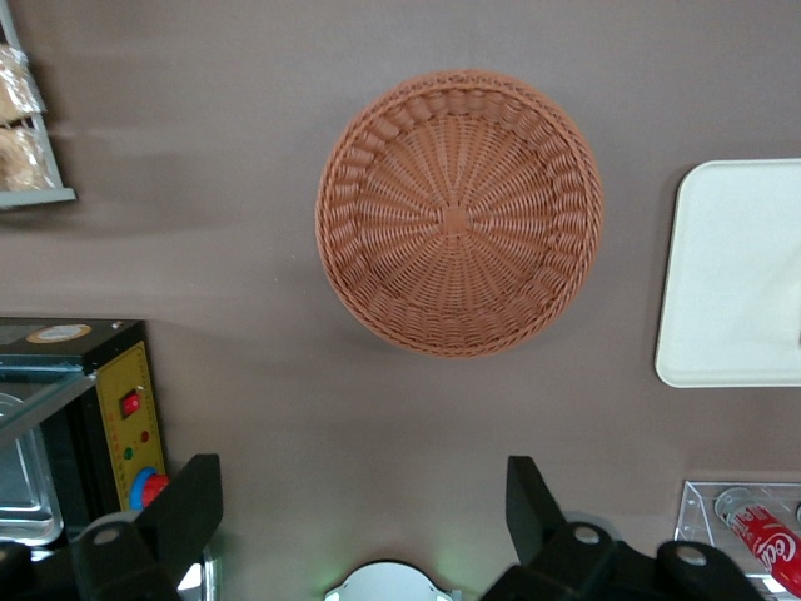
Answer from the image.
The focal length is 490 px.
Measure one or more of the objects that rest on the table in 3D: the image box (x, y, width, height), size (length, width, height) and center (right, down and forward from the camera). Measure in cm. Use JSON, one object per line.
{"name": "round wicker basket", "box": [317, 70, 285, 287], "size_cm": [28.2, 27.8, 5.8], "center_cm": [5.9, -8.4, 52.1]}

